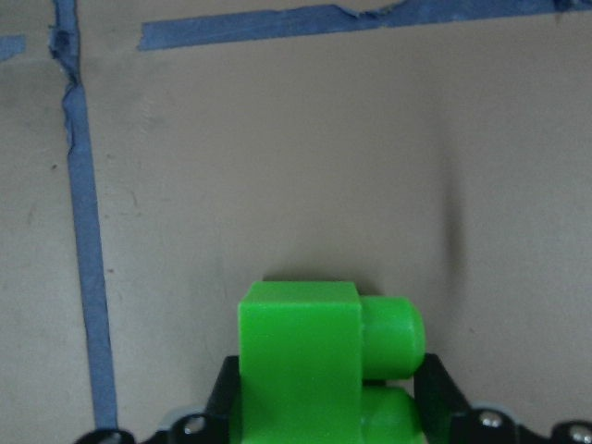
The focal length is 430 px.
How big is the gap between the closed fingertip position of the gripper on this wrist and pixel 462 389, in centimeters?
5.2

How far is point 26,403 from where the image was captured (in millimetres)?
180

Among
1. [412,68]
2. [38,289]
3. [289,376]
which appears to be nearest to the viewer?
[289,376]

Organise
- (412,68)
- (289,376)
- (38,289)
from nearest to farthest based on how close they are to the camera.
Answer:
(289,376)
(412,68)
(38,289)

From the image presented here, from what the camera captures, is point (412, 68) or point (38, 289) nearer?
point (412, 68)

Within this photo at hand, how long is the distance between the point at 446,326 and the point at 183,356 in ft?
0.338

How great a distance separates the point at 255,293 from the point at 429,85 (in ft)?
0.314

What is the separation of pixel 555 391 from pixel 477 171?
88 millimetres

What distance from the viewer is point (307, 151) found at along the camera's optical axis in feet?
0.523

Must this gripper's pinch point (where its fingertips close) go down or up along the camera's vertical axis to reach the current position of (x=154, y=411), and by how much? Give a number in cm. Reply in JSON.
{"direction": "down", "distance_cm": 2.0}

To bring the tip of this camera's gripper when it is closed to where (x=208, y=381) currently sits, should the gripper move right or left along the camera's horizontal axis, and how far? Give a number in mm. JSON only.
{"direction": "left", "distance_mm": 47}

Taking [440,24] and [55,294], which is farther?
[55,294]

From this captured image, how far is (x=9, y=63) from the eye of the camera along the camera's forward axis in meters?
0.165

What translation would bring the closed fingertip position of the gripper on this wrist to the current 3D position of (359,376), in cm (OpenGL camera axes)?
(0.7, 1.0, 2.7)

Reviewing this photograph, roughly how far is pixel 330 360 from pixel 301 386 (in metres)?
0.012

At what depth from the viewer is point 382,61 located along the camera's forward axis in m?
0.154

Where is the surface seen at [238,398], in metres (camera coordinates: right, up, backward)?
(-0.019, -0.056, -0.137)

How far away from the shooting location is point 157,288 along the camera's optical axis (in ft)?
0.557

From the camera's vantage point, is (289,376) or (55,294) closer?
(289,376)

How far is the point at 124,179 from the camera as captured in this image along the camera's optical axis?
0.166m

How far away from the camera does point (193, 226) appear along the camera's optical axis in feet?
0.544

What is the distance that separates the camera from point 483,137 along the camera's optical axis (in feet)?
0.506

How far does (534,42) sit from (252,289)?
0.131m

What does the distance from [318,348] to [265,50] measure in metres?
0.106

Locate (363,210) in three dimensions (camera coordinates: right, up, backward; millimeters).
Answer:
(25, 4, -160)

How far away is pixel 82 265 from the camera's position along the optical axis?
171mm

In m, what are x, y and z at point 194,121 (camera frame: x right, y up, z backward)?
(-0.039, 0.038, -0.162)
